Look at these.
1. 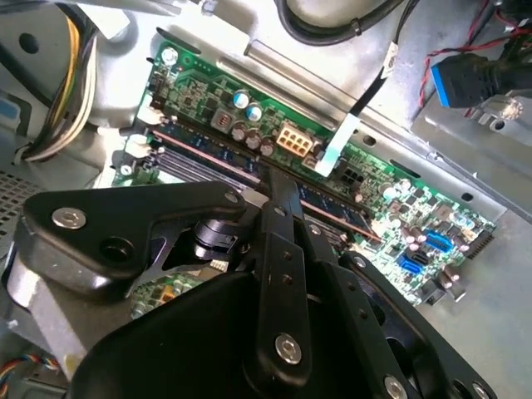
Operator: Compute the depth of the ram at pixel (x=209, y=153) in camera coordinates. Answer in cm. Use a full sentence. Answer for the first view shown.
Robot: Seen from the camera, the ram at pixel (x=209, y=153) lies at a depth of 16.7 centimetres.
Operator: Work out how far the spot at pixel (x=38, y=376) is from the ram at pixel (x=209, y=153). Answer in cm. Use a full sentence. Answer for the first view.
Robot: Between the spot at pixel (x=38, y=376) and the ram at pixel (x=209, y=153), the distance is 19.9 centimetres.
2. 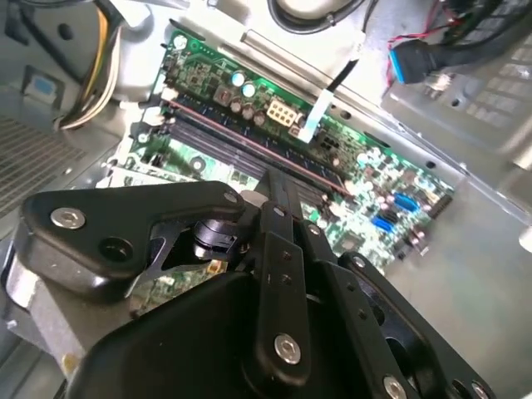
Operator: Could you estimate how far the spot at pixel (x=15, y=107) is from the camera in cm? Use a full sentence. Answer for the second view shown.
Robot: In camera coordinates, the spot at pixel (x=15, y=107) has a depth of 21.6 centimetres.
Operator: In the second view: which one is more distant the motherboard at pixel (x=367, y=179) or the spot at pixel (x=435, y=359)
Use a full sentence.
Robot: Of the motherboard at pixel (x=367, y=179) and the spot at pixel (x=435, y=359), the one sitting further away is the motherboard at pixel (x=367, y=179).
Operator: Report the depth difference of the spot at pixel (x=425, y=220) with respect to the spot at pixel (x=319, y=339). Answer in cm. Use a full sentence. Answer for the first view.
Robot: How much farther the spot at pixel (x=425, y=220) is than the spot at pixel (x=319, y=339) from the camera: 14.3 centimetres.
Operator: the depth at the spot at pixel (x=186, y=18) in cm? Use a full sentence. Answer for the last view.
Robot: Looking through the camera, the spot at pixel (x=186, y=18) is about 21.1 centimetres away.
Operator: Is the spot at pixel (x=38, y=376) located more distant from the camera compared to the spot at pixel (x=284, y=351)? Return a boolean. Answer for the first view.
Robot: True
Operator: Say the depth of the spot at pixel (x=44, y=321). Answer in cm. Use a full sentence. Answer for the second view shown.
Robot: The depth of the spot at pixel (x=44, y=321) is 6.6 centimetres.
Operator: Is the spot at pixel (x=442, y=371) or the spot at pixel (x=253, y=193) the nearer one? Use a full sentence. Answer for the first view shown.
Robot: Of the spot at pixel (x=253, y=193) and the spot at pixel (x=442, y=371), the one nearer the lens is the spot at pixel (x=442, y=371).
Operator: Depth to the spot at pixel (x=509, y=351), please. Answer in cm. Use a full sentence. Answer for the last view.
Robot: In camera coordinates, the spot at pixel (x=509, y=351) has a depth of 18.4 centimetres.
